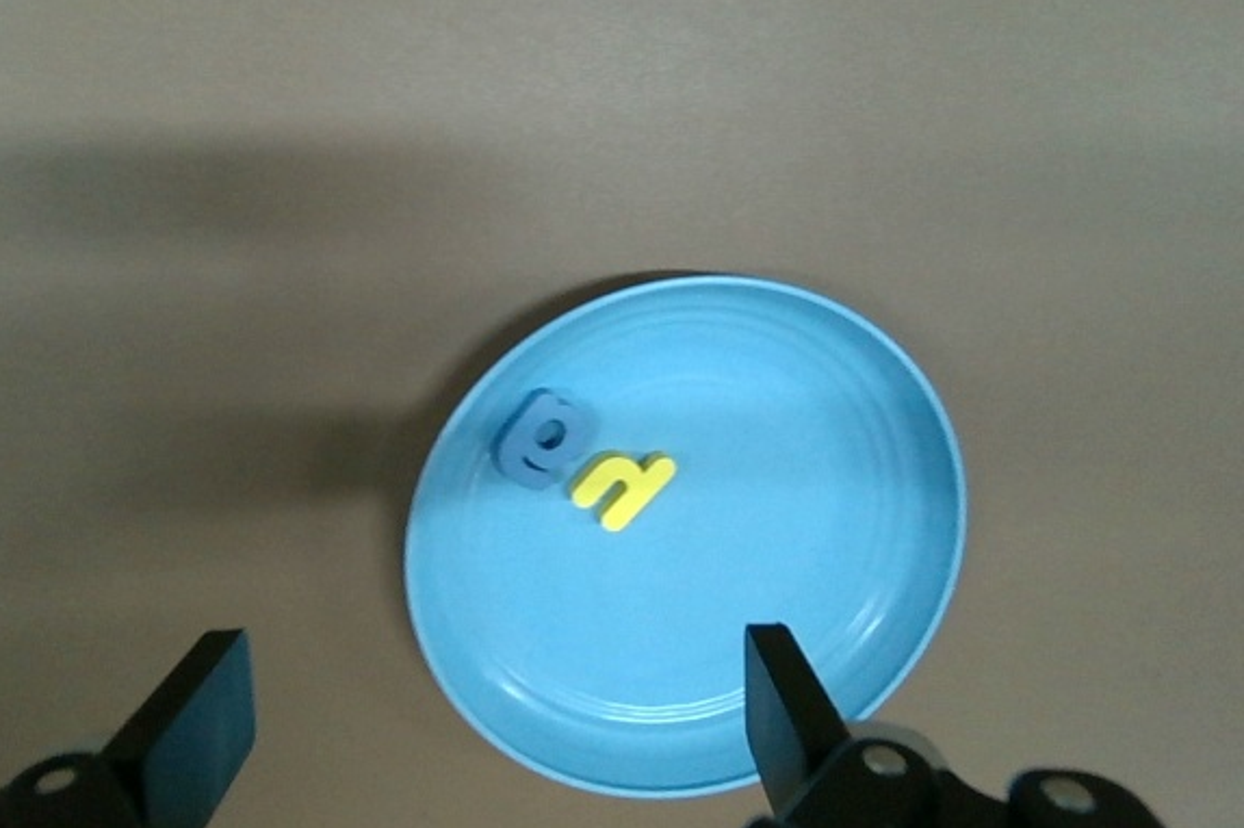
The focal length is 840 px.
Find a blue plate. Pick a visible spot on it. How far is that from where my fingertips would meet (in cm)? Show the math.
Where the fingertips would meet: pixel (500, 638), depth ≈ 16.4 cm
Blue plate: pixel (811, 527), depth ≈ 31.2 cm
Forward = object depth - fingertip depth = 31.2 - 16.4 = 14.8 cm
Right of the fingertips ≈ 10.6 cm
Down from the fingertips ≈ 1.3 cm
Distance = √(forward² + right² + down²) = √(14.8² + 10.6² + 1.3²) = 18.3 cm
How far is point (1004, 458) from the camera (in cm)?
32.1
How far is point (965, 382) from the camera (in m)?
0.31
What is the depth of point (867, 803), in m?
0.10
